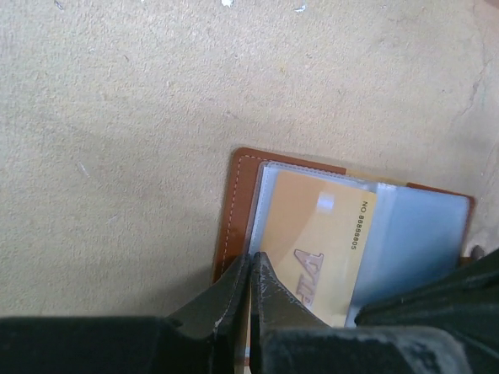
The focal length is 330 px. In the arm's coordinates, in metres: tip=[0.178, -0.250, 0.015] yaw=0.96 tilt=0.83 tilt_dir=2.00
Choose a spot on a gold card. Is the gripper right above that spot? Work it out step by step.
Gold card: at (319, 218)
Where the gripper would land: (243, 255)
Gap right in the picture: about 0.036 m
Gap up in the picture: about 0.017 m
Picture right, in the arm's axes = (cos(yaw), sin(yaw)) = (cos(0.96), sin(0.96)) = (0.574, 0.819)
Picture up, in the arm's axes = (-sin(yaw), cos(yaw)) = (-0.819, 0.574)
Move = gap right * picture right + gap up * picture up = 0.036 * (0.574, 0.819) + 0.017 * (-0.819, 0.574) = (0.007, 0.039) m
Target = tip + move = (0.178, -0.250) + (0.007, 0.039) = (0.185, -0.211) m
Distance to move = sqrt(0.007^2 + 0.039^2) = 0.040 m
Lined up (within 0.02 m)? 0.040 >= 0.02, so no
